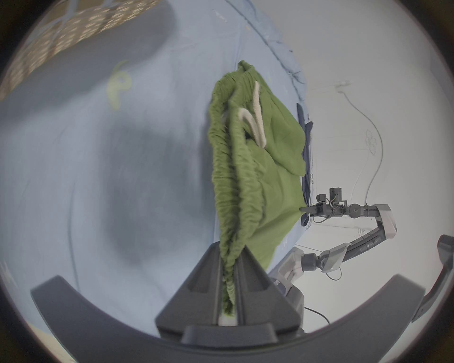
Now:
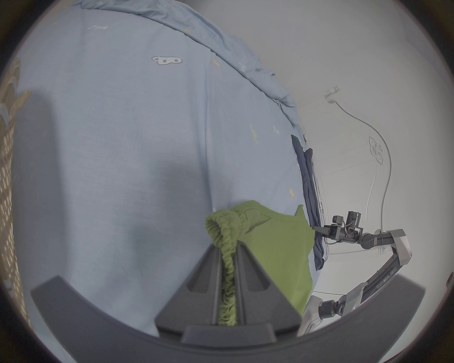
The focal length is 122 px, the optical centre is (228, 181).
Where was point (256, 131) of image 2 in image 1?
[270, 77]
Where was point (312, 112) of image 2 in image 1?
[320, 96]
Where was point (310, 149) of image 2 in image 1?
[311, 123]
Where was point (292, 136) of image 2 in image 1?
[298, 105]
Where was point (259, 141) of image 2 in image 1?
[271, 84]
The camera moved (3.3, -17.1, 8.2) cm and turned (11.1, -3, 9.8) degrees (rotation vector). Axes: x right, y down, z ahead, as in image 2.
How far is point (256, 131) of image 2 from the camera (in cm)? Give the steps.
In image 1: (270, 77)
Lens distortion: too large to triangulate
Depth by eye ≈ 28.7 cm
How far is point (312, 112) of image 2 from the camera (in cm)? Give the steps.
In image 1: (320, 96)
Lens distortion: too large to triangulate
Depth by eye ≈ 94.2 cm
